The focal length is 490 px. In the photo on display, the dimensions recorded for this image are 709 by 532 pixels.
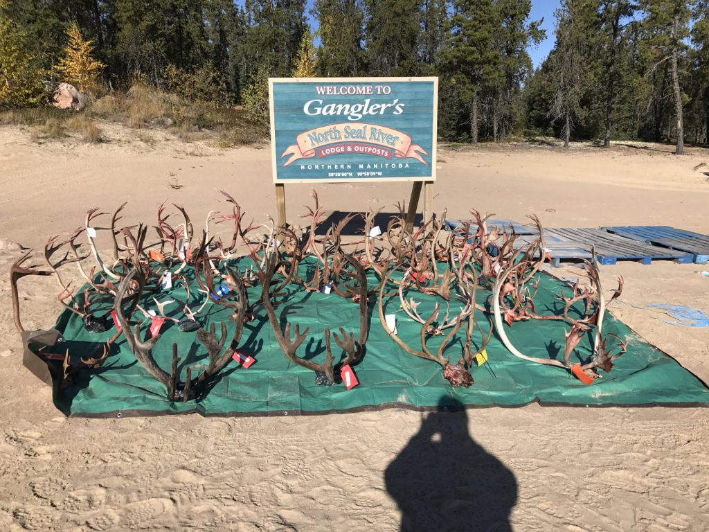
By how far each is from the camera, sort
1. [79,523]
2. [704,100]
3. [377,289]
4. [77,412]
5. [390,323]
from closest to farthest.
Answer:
[79,523] → [77,412] → [390,323] → [377,289] → [704,100]

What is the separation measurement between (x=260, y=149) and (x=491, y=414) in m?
14.1

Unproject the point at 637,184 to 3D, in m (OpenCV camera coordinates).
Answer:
(8.21, -2.36, 14.09)

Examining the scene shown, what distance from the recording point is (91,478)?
8.23 feet

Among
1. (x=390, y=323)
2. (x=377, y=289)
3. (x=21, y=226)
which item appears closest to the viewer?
(x=390, y=323)

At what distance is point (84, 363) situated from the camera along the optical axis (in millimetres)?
3305

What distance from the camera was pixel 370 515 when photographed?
231cm

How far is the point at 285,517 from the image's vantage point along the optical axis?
2287 mm

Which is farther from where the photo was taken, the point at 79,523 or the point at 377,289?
the point at 377,289

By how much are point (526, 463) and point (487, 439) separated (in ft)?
0.87

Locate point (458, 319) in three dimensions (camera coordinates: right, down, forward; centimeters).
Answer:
(70, 36, 328)

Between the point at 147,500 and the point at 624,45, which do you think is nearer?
the point at 147,500

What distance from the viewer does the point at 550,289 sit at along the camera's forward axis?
5.19 meters

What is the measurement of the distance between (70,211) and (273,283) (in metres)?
5.77

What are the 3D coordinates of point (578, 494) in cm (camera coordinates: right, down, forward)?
(112, 115, 243)

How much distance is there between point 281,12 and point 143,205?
2652 cm

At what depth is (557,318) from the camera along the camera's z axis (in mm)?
4066

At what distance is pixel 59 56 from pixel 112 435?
24020mm

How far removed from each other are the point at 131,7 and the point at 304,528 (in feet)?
87.4

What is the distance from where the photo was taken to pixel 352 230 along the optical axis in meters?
8.26

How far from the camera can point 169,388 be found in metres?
3.09

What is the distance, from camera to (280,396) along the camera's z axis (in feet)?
10.6

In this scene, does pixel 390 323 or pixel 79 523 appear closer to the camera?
pixel 79 523
